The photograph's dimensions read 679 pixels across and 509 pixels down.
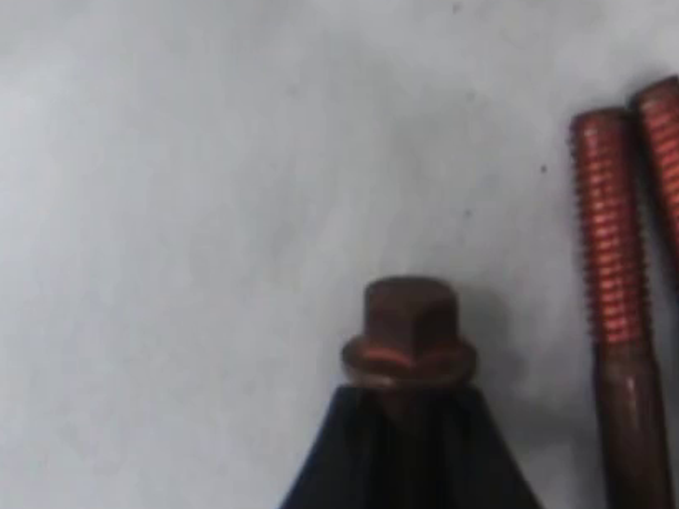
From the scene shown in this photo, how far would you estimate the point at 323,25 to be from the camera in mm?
131

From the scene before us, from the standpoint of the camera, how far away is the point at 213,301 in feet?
0.451

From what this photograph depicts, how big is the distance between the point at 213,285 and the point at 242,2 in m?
0.046

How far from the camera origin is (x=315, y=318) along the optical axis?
0.136 meters

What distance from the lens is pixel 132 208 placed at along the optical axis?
13.7 centimetres

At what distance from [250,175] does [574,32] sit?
57mm

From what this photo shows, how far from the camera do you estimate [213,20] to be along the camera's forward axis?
13.2 centimetres

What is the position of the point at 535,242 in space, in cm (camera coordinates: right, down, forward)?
(3.2, -0.2, 13.2)

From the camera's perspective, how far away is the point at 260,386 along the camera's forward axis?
0.453 feet

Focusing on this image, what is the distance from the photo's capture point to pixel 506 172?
13.1cm

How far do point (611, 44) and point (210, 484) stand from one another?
0.097 m

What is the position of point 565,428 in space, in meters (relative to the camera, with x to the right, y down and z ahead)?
(0.037, 0.029, 0.135)

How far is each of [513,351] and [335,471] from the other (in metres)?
0.050

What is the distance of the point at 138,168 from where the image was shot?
136 mm

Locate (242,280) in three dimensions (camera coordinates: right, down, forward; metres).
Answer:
(-0.016, 0.004, 0.137)

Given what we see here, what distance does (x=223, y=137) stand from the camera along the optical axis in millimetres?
134

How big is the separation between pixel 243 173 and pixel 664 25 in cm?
7.2

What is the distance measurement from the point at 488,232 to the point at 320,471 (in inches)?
2.10
